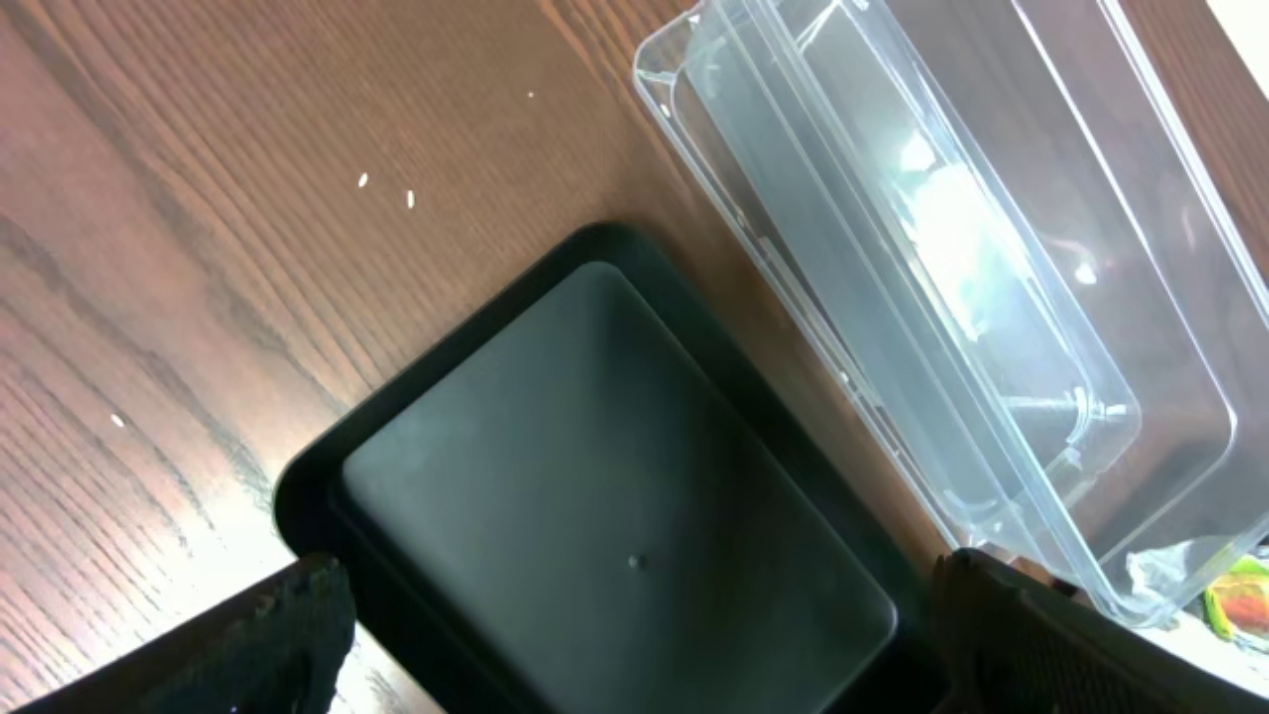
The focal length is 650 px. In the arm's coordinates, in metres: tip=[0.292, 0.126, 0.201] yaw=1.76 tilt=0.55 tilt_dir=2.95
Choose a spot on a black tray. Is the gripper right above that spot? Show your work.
Black tray: at (601, 534)
Spot straight below the gripper: (534, 454)
Gap right in the image ≈ 0.032 m
Gap up in the image ≈ -0.038 m
Image right, in the arm's axes = (cos(yaw), sin(yaw)) = (cos(1.76), sin(1.76)) = (-0.188, 0.982)
Image up, in the arm's axes = (-sin(yaw), cos(yaw)) = (-0.982, -0.188)
Move = gap right × image right + gap up × image up = 0.032 × (-0.188, 0.982) + (-0.038) × (-0.982, -0.188) = (0.031, 0.039) m
Target = tip + move = (0.292, 0.126) + (0.031, 0.039) = (0.323, 0.165) m
Distance to move = √(0.031² + 0.039²) = 0.050 m
Lined up (within 0.02 m)? 0.050 ≥ 0.02, so no
